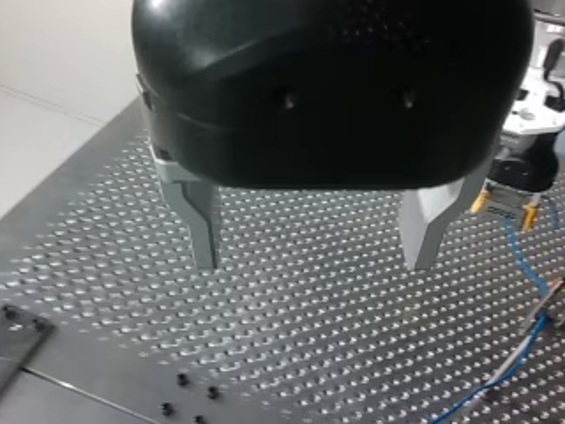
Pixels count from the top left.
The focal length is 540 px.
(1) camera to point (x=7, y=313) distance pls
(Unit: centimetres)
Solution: 48.2 centimeters or so.
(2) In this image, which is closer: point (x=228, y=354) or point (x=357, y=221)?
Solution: Point (x=228, y=354) is closer.
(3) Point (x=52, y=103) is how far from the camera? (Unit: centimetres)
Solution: Point (x=52, y=103) sits about 188.4 centimeters away.
